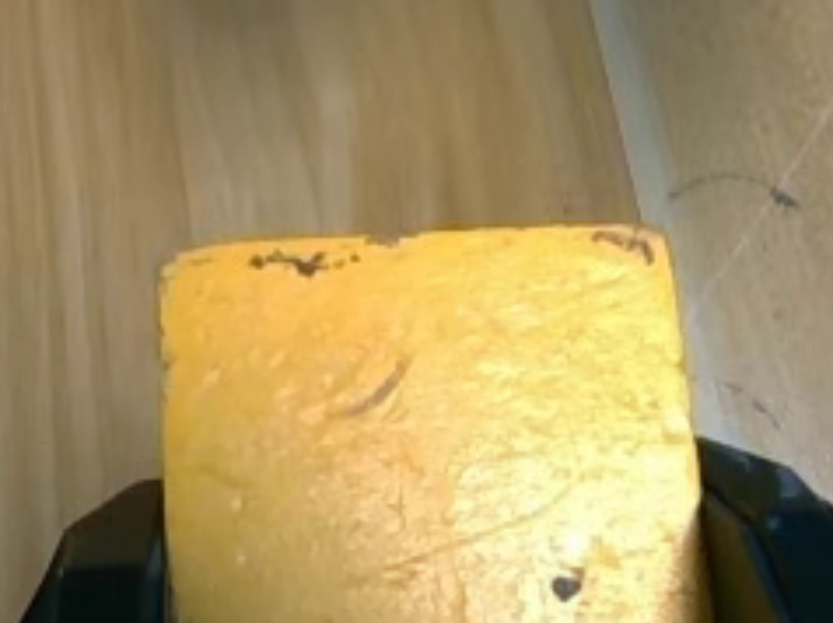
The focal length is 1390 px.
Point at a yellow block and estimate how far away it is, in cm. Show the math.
Pixel: (428, 453)
Edge pixels: (165, 500), (696, 468)
Apparent span = √((696 - 165)² + (500 - 468)²) = 532 px
Actual span ≈ 4.1 cm
Distance from the camera = focal length · actual span / apparent span = 1390 · 4.1 / 532 = 10.7 cm
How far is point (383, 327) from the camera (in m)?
0.109
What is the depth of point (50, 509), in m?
0.239
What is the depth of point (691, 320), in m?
0.241
